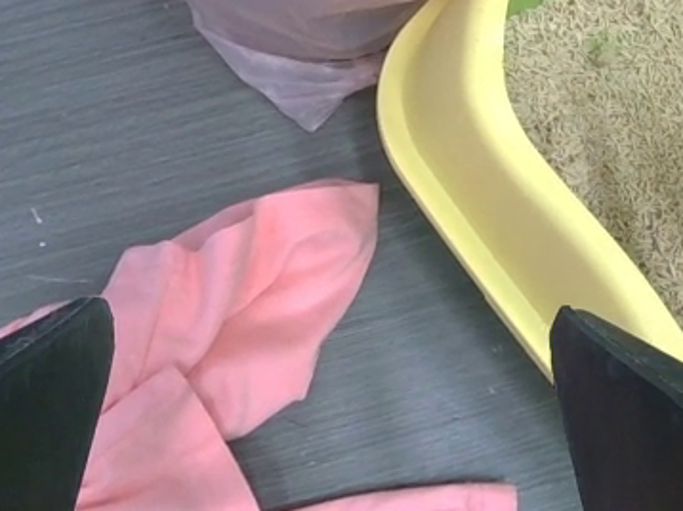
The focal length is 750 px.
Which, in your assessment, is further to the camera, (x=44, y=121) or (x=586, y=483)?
(x=44, y=121)

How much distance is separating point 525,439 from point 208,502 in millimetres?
171

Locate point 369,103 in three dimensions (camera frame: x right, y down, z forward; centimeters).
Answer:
(1.7, -9.1, 44.6)

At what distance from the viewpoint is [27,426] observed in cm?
10.9

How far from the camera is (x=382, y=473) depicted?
1.324 feet

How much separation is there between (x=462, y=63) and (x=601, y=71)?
187 millimetres

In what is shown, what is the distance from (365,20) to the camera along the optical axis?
0.37 m

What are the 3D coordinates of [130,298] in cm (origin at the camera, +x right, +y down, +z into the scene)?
(-10.7, 2.2, 38.1)

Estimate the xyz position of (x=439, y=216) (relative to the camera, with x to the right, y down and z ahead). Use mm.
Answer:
(46, -18, 349)

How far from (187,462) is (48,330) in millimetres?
269

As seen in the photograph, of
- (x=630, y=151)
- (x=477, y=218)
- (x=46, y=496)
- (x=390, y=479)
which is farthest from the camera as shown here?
(x=630, y=151)

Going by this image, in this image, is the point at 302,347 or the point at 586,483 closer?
the point at 586,483

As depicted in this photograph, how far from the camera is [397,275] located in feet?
1.40

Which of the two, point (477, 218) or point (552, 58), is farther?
point (552, 58)

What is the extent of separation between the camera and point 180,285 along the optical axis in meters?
0.39

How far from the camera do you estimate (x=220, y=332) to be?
39.7cm

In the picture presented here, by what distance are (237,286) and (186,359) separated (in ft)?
0.15

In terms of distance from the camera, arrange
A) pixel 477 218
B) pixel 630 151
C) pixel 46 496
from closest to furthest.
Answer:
pixel 46 496, pixel 477 218, pixel 630 151

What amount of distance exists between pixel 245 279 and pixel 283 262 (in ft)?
0.08

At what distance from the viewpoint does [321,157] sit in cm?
44.0

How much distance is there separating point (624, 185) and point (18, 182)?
0.35m

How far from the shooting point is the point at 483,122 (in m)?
0.30

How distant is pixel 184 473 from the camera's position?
0.37 meters
